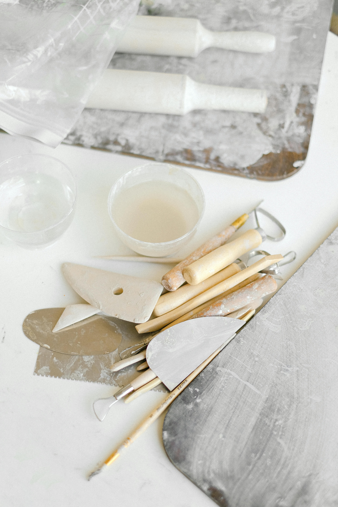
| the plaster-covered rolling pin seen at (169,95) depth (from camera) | 61 cm |
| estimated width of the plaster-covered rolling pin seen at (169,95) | 4 cm |
